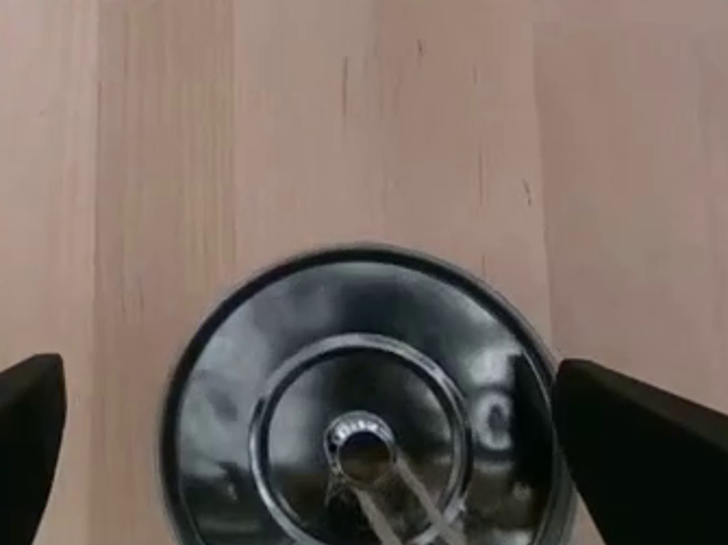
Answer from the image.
Report the depth value at the silvery cup-shaped candle stick holder at (368,452).
about 130 millimeters
For point (201,127) and point (563,398), whose distance to the camera is larger?
point (201,127)
If you measured from the camera, would point (372,44) or point (685,452) be closer?
point (685,452)
How far does point (31,159) lie from the point of view of this shot?
about 223 millimeters
